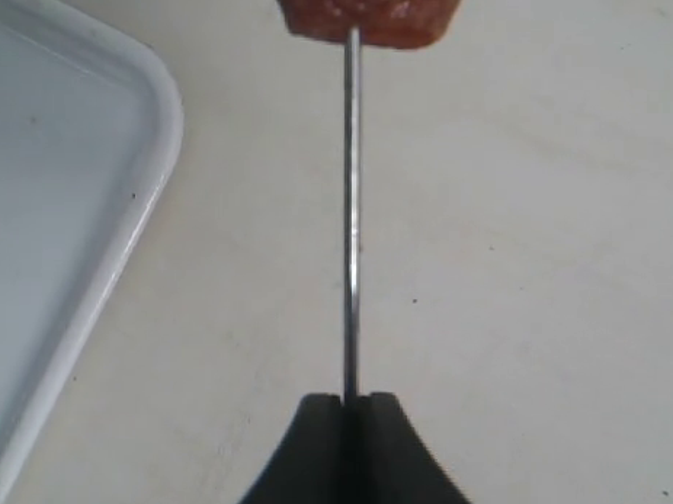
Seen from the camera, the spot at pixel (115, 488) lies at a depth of 22.2 cm.
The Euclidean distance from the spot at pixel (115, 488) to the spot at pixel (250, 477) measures 4.5 cm.
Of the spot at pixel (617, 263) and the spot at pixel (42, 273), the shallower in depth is the spot at pixel (617, 263).
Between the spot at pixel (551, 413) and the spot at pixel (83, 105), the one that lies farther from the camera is the spot at pixel (83, 105).
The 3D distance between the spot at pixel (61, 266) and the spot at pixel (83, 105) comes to 5.3 cm.
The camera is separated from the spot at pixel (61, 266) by 23.2 cm.
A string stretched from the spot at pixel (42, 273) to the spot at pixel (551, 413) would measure 16.2 cm.
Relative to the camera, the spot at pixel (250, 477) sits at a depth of 21.0 cm.
